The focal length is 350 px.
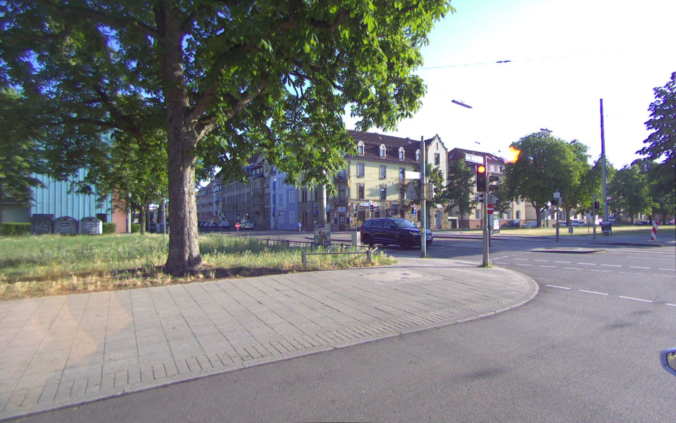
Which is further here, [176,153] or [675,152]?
[675,152]

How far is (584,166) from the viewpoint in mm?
60933

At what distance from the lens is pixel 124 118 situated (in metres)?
9.81

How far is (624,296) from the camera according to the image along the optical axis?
21.7 feet

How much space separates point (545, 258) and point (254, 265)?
1037cm

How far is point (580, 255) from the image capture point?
1311cm

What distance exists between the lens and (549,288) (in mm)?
7289

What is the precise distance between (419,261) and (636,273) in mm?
5629

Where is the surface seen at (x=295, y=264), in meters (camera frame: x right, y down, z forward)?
(-1.16, 1.25, 8.90)

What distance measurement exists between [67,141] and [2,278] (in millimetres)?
5391

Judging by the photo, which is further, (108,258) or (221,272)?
(108,258)

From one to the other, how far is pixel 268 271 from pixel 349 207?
47664 mm

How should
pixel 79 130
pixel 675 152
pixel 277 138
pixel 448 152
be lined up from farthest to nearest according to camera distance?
pixel 448 152
pixel 675 152
pixel 277 138
pixel 79 130

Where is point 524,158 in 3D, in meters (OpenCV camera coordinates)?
(31.53, -9.12, 59.54)

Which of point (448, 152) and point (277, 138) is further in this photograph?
point (448, 152)

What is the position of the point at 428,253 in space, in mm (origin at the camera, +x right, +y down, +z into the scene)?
(3626, 1587, 14343)

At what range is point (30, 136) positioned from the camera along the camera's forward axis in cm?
954

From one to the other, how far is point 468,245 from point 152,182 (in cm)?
1471

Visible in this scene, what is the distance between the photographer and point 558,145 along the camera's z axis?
184 feet

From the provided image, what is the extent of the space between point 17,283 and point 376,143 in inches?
2242

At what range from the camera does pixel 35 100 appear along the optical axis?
30.1 ft

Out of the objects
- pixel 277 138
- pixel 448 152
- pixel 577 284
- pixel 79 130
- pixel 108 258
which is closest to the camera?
pixel 577 284

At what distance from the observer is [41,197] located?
3636 centimetres
